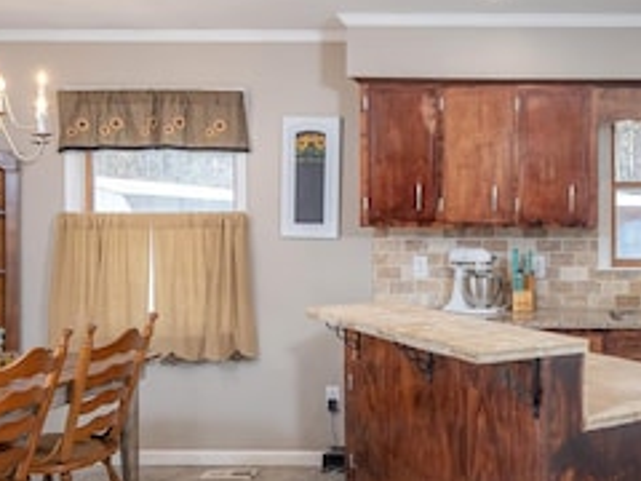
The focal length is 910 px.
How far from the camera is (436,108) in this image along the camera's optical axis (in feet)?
15.8

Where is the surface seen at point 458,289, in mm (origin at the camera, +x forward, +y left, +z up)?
(4799, -741, -265)

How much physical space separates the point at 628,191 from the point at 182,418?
2928 mm

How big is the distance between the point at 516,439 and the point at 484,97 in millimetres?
3057

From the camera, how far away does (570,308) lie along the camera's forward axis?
4951 millimetres

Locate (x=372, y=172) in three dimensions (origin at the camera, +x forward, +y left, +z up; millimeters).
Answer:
(4832, -289, 351)

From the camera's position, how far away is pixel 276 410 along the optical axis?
539cm

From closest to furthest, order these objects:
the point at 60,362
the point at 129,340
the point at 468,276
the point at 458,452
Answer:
the point at 458,452
the point at 60,362
the point at 129,340
the point at 468,276

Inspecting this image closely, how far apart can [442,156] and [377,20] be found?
0.79m

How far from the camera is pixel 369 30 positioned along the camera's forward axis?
194 inches

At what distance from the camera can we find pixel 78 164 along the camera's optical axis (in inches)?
222

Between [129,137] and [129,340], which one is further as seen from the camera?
[129,137]

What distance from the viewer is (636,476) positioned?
1.98 metres

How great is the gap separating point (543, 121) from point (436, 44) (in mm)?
696

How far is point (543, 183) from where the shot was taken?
4670 millimetres

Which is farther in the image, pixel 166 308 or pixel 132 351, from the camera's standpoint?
pixel 166 308

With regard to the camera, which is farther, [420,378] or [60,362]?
[60,362]

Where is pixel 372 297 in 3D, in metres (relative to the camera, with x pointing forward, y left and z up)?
(5.23, -0.31, -0.33)

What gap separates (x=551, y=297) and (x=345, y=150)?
1.45 meters

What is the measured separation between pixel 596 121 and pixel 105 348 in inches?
105

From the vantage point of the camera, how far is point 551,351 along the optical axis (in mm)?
1845

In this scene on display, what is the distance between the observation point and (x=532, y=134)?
4694mm

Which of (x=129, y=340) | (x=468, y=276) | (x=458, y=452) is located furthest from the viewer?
(x=468, y=276)
